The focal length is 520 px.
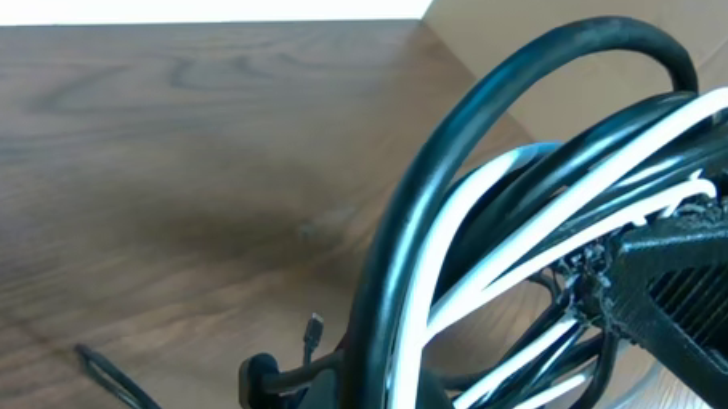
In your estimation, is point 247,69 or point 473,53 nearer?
point 247,69

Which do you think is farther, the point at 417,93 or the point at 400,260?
the point at 417,93

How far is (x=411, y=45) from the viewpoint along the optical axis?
896mm

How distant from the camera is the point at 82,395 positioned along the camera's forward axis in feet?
1.105

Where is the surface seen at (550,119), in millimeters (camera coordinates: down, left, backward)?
(-144, -316, -874)

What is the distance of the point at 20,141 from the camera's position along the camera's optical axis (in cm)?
42.9

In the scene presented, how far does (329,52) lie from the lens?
75.4cm

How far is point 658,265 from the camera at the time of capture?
10.8cm

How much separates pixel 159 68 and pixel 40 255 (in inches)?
10.12

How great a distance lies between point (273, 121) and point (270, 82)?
0.225 ft

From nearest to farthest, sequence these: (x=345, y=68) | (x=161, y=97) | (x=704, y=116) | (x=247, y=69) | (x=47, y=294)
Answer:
(x=704, y=116)
(x=47, y=294)
(x=161, y=97)
(x=247, y=69)
(x=345, y=68)

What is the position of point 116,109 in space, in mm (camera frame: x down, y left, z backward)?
(-89, 233, -497)

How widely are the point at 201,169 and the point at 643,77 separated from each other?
0.643 meters

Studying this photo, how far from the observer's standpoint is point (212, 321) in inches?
16.22

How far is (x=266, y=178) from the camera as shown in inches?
21.08

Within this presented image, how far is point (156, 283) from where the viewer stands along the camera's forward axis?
1.340ft

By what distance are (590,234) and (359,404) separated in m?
0.059

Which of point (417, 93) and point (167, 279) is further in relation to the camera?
point (417, 93)

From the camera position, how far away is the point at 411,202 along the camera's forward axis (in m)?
0.077

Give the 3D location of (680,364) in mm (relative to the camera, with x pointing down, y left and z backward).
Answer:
(40, -79, -127)

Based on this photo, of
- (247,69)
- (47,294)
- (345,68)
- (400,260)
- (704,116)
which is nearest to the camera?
(400,260)

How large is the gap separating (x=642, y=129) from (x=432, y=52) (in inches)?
34.00

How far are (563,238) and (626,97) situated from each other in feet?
2.586
